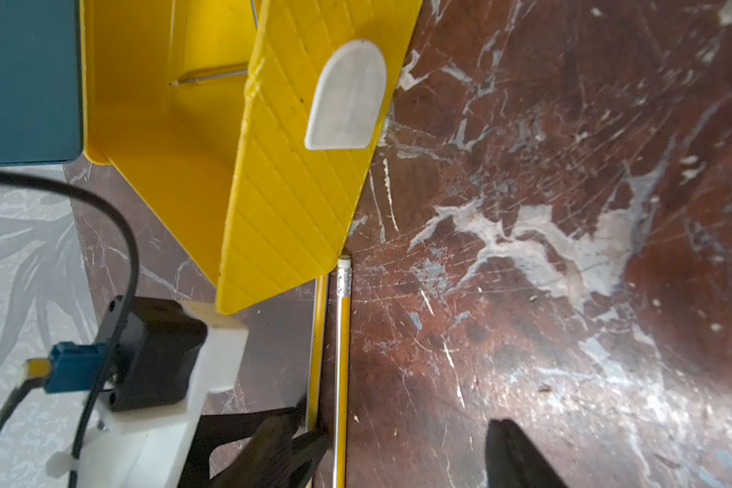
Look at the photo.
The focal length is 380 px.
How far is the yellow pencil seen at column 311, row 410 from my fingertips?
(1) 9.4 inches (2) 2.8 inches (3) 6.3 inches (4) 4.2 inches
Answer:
3
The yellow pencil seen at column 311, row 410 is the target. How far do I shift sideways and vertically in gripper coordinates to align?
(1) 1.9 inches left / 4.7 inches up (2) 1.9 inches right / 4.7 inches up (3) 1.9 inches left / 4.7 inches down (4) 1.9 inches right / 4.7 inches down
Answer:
3
